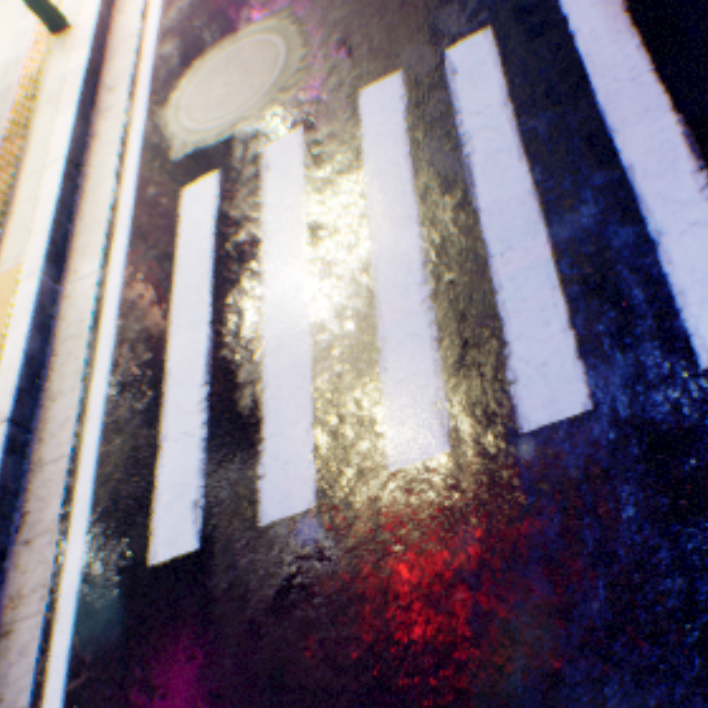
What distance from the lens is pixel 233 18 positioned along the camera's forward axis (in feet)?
25.5

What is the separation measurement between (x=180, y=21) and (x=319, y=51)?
2.28 m

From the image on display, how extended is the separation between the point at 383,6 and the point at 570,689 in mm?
5337

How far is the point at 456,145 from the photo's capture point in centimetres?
514

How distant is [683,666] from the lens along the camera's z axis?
8.84ft

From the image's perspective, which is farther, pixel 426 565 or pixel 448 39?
pixel 448 39

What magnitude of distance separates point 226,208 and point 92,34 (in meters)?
3.64

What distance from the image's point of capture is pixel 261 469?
173 inches

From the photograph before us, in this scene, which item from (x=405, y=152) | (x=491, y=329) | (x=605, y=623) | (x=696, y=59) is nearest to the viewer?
(x=605, y=623)

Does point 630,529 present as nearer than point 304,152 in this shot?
Yes

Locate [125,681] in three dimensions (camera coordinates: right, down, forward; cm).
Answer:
(-115, 168, 402)

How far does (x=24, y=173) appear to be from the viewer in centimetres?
765

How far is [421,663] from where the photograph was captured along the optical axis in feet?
10.6

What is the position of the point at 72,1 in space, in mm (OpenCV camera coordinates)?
(-2870, -3556, 9501)

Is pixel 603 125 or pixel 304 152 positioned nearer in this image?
pixel 603 125

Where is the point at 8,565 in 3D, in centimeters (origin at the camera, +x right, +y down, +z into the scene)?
(-207, 131, 499)

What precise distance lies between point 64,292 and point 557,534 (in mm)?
4604

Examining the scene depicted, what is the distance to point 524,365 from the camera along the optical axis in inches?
153

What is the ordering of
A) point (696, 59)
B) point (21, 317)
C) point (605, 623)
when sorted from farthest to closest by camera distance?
point (21, 317), point (696, 59), point (605, 623)

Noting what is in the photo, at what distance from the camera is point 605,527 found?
125 inches

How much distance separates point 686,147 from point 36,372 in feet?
14.5

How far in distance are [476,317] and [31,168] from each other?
196 inches

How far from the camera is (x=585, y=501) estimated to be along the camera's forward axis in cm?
329
